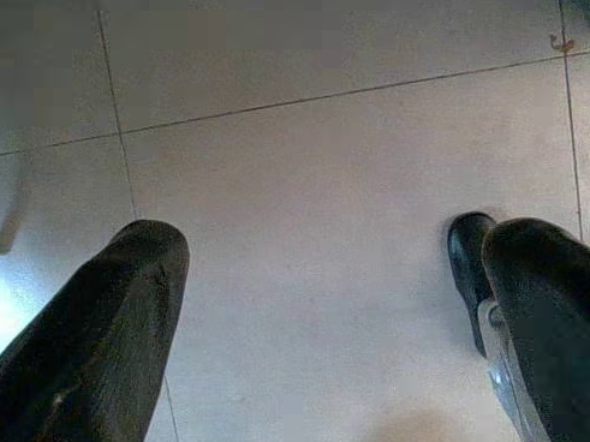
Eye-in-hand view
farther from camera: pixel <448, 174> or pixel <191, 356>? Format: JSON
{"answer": "pixel <191, 356>"}
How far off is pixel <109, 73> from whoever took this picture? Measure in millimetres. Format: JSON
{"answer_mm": 721}
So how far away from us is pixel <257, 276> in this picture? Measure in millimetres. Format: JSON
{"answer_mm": 724}
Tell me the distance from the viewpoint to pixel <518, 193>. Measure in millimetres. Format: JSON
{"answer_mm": 641}
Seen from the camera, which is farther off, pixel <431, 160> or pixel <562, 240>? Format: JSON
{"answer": "pixel <431, 160>"}
